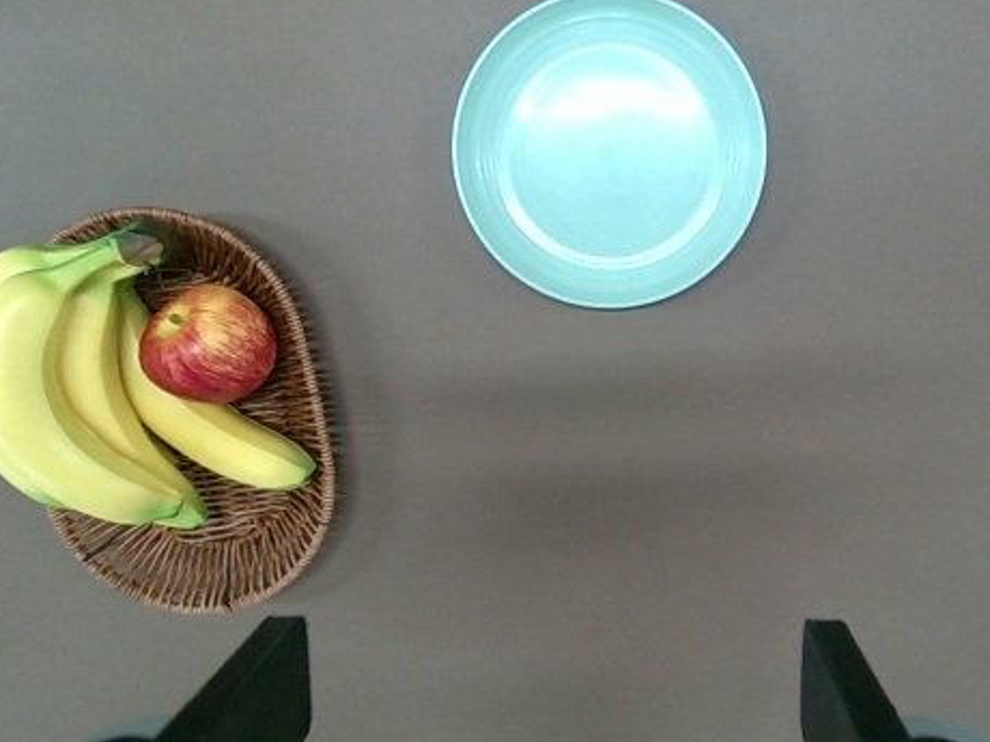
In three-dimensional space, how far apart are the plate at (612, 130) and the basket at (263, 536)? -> 36.8 centimetres
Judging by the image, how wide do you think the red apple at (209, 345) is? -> 7.6 centimetres
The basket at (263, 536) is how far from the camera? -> 57.8 centimetres
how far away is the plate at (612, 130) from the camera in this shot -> 53.9 centimetres
